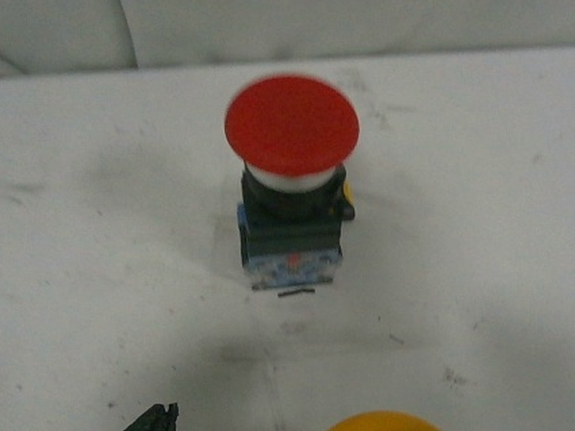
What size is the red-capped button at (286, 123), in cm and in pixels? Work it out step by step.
True span ≈ 3.8 cm
Endpoints: (227, 109), (356, 141)
Span in pixels = √((356 − 227)² + (141 − 109)²) = 133 px
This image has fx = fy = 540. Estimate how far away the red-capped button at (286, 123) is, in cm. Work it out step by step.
Depth = focal length × true span ÷ span in pixels = 540 × 3.8 ÷ 133 = 15.4 cm
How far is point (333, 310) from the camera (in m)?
0.210
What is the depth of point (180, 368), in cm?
19.4
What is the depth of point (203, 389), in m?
0.190
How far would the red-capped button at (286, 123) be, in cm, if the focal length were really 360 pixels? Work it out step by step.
Depth = focal length × true span ÷ span in pixels = 360 × 3.8 ÷ 133 = 10.3 cm
